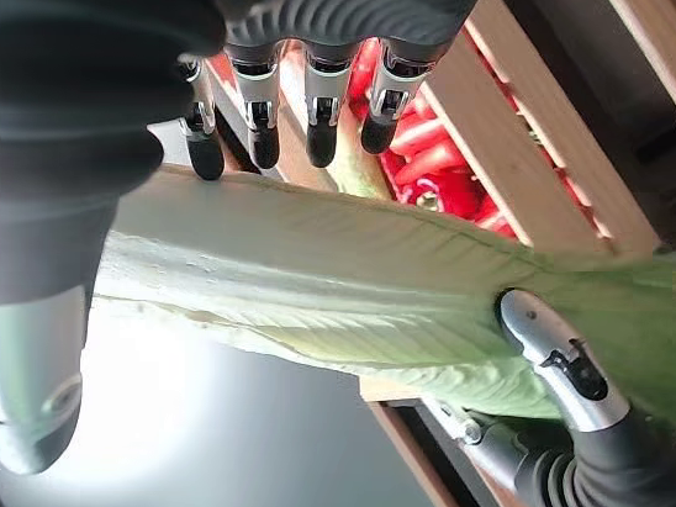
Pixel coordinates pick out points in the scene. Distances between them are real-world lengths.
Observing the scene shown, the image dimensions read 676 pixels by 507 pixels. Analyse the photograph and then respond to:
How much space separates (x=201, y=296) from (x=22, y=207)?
0.404ft

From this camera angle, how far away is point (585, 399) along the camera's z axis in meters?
0.15

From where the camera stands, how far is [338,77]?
5.79 inches

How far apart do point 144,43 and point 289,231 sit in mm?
124

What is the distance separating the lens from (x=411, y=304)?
179 millimetres

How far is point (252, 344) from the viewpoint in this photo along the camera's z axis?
0.580 feet

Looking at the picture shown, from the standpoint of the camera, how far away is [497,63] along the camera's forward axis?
0.43m

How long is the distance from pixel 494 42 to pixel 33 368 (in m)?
0.49

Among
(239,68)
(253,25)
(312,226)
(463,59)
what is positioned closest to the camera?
(253,25)

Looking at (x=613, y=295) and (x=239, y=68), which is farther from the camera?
(x=613, y=295)

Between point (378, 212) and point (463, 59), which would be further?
point (463, 59)

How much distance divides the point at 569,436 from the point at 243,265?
0.17 meters

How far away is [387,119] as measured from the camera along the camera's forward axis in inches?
6.07

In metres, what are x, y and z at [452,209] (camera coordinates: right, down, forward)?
(0.143, -0.056, 0.518)

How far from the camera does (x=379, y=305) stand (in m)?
0.18

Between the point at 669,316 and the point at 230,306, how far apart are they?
0.22 m

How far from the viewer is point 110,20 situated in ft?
0.14

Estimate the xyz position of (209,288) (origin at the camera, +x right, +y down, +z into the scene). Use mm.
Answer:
(-56, 15, 164)

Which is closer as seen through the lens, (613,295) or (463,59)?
(613,295)

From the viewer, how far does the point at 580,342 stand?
0.530 ft

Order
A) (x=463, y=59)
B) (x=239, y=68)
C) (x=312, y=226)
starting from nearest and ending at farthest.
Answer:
1. (x=239, y=68)
2. (x=312, y=226)
3. (x=463, y=59)

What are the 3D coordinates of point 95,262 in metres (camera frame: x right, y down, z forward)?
(-0.042, 0.001, 0.064)

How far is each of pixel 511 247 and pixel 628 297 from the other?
2.69 inches
